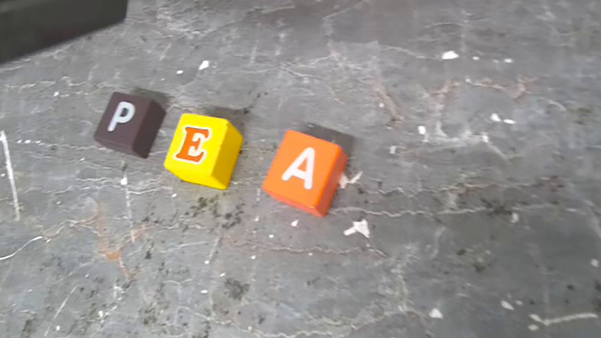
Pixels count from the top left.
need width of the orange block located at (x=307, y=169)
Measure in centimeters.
3.2
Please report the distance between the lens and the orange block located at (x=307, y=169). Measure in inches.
8.4
